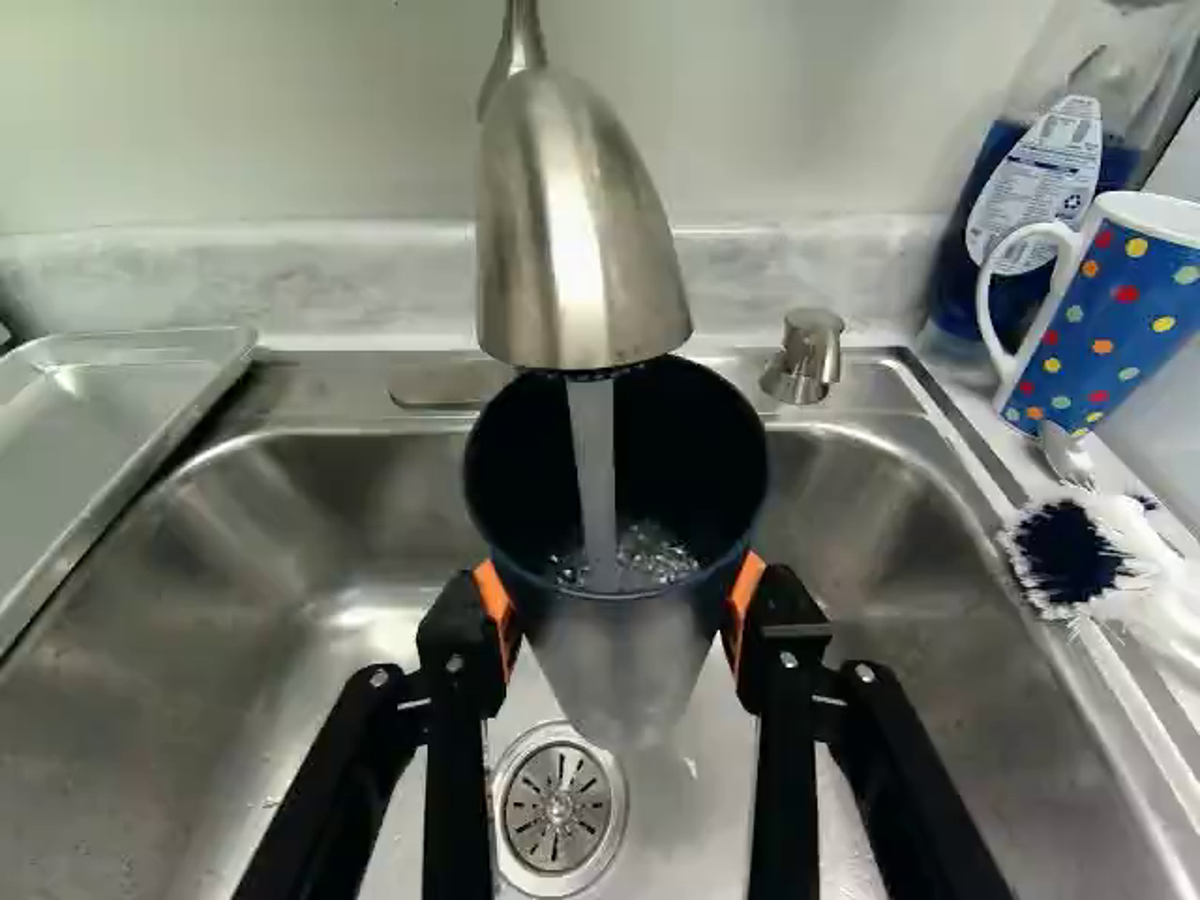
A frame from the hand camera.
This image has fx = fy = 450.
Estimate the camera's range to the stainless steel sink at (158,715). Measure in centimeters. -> Somewhere near 27.8 cm.
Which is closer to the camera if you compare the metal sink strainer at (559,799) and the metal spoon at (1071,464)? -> Should be the metal spoon.
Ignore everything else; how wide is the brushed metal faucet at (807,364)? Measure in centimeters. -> 4.3 cm wide.
